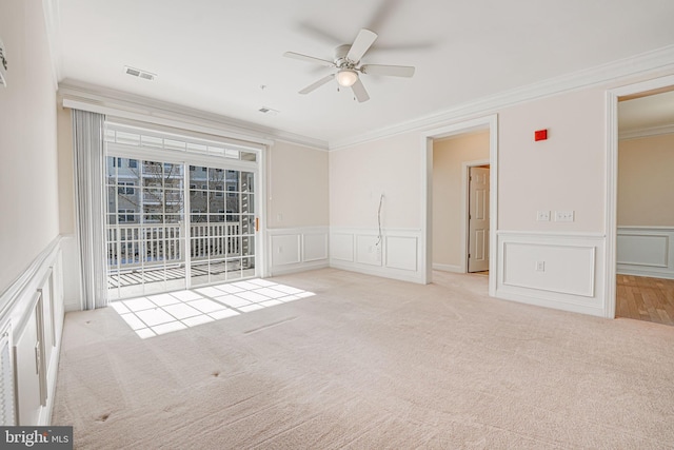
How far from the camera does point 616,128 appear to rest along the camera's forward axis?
319 centimetres

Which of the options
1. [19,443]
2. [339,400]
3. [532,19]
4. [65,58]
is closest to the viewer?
[19,443]

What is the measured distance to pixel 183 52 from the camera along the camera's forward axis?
288cm

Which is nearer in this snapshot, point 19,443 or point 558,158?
point 19,443

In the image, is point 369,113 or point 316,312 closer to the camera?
point 316,312

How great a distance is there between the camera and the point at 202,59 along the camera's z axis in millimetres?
3016

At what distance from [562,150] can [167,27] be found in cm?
424

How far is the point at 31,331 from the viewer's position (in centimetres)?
136

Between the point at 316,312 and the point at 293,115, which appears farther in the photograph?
the point at 293,115

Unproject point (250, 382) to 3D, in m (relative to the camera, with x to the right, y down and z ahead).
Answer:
(-0.59, 1.06, 2.04)

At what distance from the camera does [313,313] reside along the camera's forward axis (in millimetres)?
3459

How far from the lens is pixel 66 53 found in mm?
2900

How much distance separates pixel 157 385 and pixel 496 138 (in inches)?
176

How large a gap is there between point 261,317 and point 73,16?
309cm

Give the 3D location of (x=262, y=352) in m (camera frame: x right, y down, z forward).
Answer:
(-0.61, 1.05, 2.48)

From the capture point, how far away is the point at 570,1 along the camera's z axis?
223cm

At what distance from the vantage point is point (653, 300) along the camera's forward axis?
395 cm

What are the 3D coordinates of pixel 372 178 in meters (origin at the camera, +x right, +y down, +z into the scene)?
(0.66, -0.87, 5.69)

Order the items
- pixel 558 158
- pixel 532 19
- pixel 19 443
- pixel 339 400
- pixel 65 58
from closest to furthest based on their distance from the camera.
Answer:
pixel 19 443, pixel 339 400, pixel 532 19, pixel 65 58, pixel 558 158

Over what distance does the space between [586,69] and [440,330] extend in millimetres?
3208

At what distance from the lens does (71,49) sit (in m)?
2.83

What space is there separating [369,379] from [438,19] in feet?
9.17

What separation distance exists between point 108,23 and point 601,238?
513 centimetres
